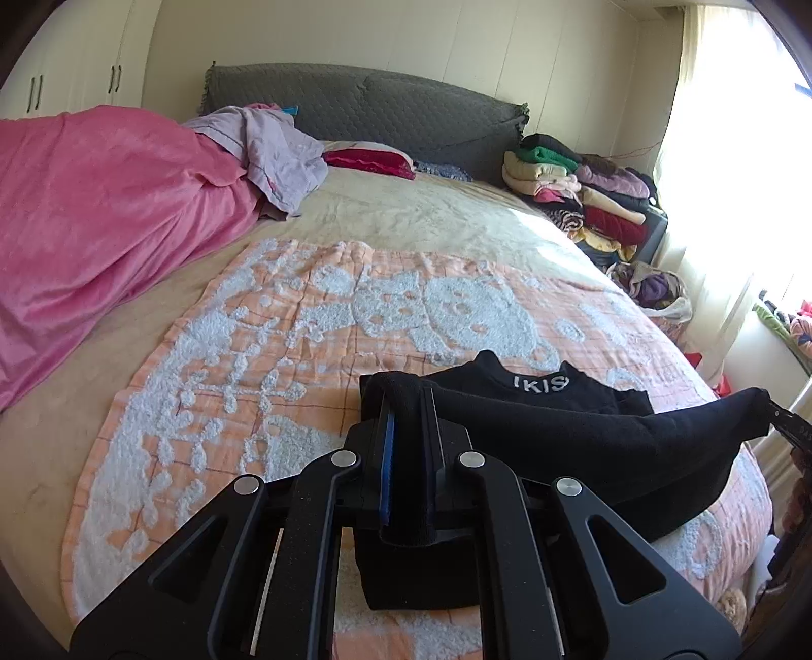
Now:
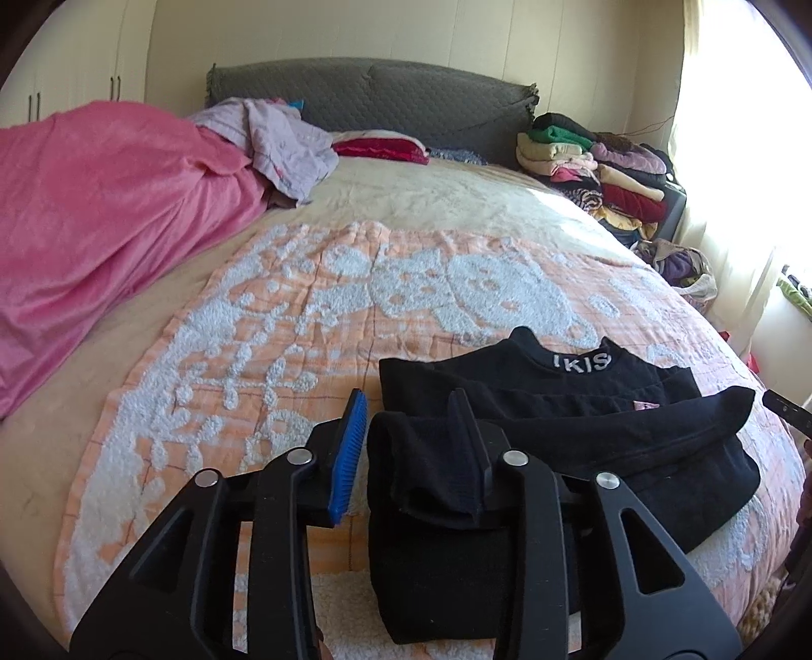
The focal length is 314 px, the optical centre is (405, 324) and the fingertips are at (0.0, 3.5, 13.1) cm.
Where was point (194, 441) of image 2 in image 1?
[198, 440]
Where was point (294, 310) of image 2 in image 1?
[285, 325]
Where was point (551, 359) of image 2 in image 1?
[511, 380]
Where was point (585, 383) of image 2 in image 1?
[541, 402]
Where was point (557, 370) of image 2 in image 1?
[517, 390]
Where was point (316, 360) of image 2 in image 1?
[305, 373]
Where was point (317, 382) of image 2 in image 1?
[306, 392]
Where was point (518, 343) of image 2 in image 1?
[482, 365]
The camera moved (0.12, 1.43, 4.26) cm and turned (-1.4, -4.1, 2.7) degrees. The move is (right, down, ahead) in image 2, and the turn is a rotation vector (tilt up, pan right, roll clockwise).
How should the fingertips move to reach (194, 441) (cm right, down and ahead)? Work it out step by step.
In image 1: (198, 440)
Lens distortion: large, but it has little effect on this depth
Without the rotation = (198, 440) rotated by (1.4, 4.1, -2.7) degrees = (236, 435)
Shift in x = 236 - 194 = 42 px
Pixels from centre = 236 - 405 = -169 px
Depth = (focal length * move right - pixels from centre * move ahead) / shift = (314 * 0.12 - (-169) * 4.26) / 42 = (37.68 - (-719.94)) / 42 = 757.62 / 42 = 18.0 cm
Right of the camera: about -15.5 cm
Down from the camera: about 8.7 cm
Offset = (right, down, depth) - fingertips = (-15.5, 8.7, 18.0) - (0.0, 3.5, 13.1) = (-15.5, 5.2, 4.9) cm
Would closing now pinch that exact spot? no
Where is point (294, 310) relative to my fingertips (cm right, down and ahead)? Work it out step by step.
In image 1: (285, 325)
Lens distortion: too large to triangulate
Estimated depth: about 33.3 cm
Right of the camera: about -12.3 cm
Down from the camera: about -1.5 cm
Offset = (right, down, depth) - fingertips = (-12.3, -1.5, 33.3) - (0.0, 3.5, 13.1) = (-12.3, -5.0, 20.2) cm
Would closing now pinch that exact spot? no
